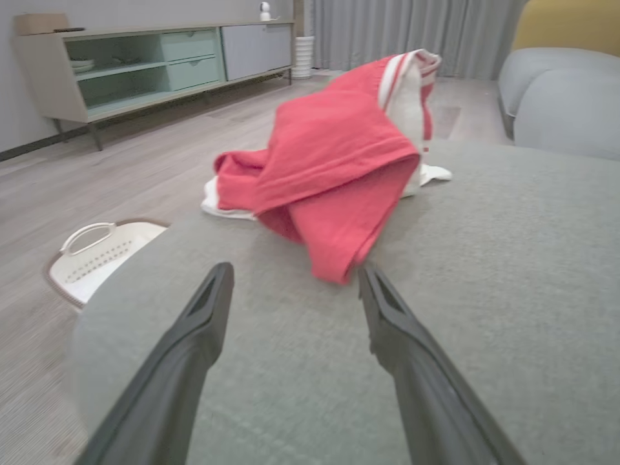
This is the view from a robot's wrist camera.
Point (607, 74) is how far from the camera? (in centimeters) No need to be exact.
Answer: About 106 cm
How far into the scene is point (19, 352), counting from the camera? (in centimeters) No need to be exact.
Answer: About 58 cm
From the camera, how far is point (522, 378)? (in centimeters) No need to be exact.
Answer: About 16 cm
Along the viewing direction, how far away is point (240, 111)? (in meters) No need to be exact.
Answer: About 2.10 m
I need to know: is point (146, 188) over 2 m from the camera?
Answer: No
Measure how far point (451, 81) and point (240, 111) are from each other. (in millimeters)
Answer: About 2076 mm
